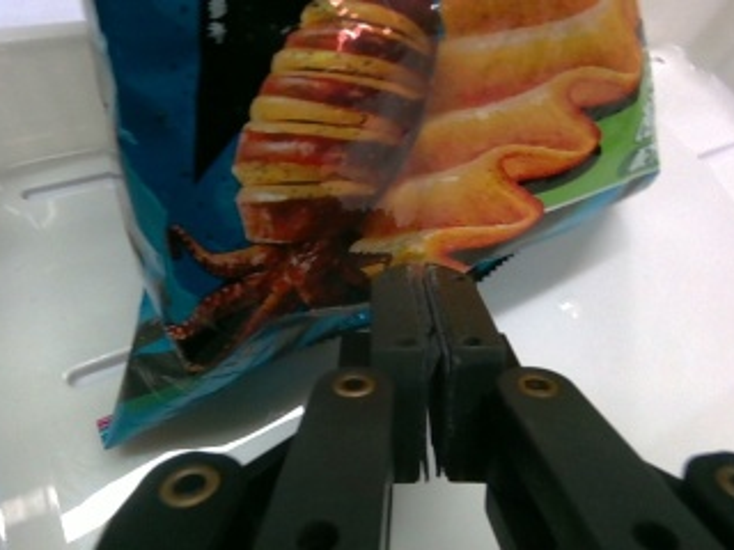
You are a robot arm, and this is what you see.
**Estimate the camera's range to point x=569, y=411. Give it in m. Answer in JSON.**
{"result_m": 0.063}

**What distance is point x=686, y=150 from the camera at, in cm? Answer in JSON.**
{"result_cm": 20.1}

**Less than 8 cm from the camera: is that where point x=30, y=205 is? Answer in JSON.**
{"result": false}

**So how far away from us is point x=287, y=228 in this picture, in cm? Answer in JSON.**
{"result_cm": 8.3}

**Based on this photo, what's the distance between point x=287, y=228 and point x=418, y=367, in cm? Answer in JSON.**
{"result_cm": 3.1}

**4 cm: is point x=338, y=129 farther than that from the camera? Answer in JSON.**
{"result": true}

